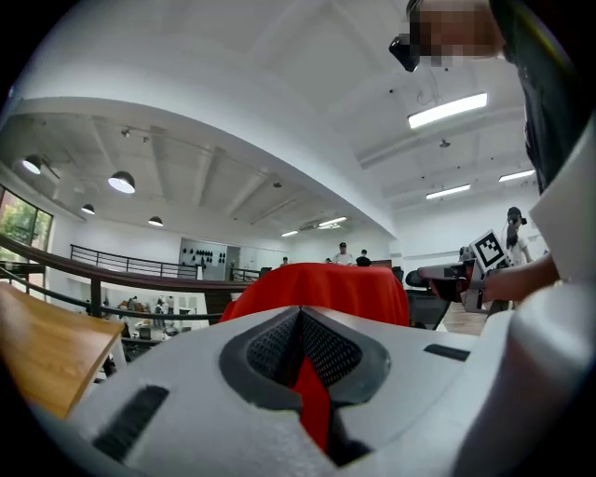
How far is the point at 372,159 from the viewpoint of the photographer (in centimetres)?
282.3

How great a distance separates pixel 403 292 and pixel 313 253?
6611 mm

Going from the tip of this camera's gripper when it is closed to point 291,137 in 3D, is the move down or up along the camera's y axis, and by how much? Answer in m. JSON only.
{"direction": "up", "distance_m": 1.324}

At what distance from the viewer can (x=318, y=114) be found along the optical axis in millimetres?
2025

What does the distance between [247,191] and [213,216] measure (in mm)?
2609

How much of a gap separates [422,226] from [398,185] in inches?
68.02

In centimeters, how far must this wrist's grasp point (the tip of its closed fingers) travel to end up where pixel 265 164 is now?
159.2

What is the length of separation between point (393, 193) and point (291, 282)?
495.6cm

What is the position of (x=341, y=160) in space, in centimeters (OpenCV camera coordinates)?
(80.6, -143.0, 234.3)

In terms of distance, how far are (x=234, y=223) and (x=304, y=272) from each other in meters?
7.024

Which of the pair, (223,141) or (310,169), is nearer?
(223,141)

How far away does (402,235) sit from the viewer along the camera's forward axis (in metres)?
4.373

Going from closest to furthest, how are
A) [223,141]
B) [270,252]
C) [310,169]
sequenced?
[223,141], [310,169], [270,252]

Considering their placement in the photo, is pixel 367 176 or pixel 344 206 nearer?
pixel 344 206

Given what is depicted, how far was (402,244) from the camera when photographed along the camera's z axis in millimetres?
4348

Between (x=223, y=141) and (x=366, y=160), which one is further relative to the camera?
(x=366, y=160)

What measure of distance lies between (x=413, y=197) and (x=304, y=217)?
4426mm

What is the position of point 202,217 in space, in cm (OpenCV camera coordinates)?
(-422.1, -89.9, 549.3)

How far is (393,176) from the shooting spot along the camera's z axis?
3283 mm

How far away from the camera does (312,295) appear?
137 mm

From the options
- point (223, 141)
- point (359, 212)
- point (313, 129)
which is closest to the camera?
point (223, 141)

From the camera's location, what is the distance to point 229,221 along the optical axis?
20.654 ft

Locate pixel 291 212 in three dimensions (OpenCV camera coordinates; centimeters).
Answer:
(-29.1, -107.6, 597.3)

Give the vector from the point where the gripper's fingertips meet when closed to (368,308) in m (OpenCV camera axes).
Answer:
(0.082, 0.038, 0.047)

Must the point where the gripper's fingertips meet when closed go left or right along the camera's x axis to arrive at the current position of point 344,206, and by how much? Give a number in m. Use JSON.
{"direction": "right", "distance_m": 0.804}

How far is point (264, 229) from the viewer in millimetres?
6823

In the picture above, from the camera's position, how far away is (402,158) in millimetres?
2637
